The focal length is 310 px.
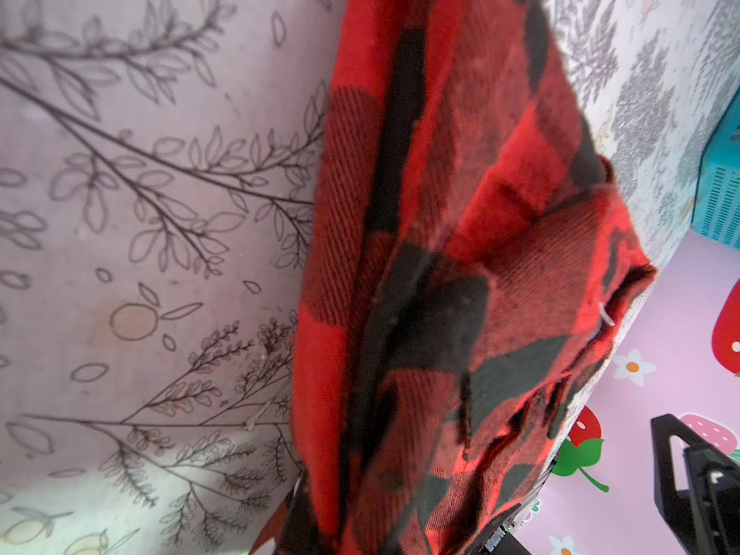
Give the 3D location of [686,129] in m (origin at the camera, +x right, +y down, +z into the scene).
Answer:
(0.275, -0.121, 0.307)

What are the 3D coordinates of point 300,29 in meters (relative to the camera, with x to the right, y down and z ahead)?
(-0.015, -0.050, 0.067)

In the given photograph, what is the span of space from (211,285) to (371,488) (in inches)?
2.23

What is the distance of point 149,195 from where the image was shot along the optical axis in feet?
0.193

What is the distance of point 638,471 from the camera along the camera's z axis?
1.981 ft

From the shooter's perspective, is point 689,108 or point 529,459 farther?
point 689,108

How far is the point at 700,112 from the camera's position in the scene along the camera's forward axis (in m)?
0.316

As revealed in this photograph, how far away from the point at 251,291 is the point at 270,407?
0.042 metres

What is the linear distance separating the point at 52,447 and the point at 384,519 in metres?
0.075

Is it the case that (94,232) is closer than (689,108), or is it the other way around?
(94,232)

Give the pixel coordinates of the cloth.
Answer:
(436, 288)

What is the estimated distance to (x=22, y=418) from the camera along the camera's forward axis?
0.056m

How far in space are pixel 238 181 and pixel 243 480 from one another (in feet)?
0.314

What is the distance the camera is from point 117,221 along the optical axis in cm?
5.7

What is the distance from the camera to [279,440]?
4.29 inches

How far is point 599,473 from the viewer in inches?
25.09

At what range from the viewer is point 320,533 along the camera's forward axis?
0.221ft

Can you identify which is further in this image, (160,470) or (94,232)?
(160,470)
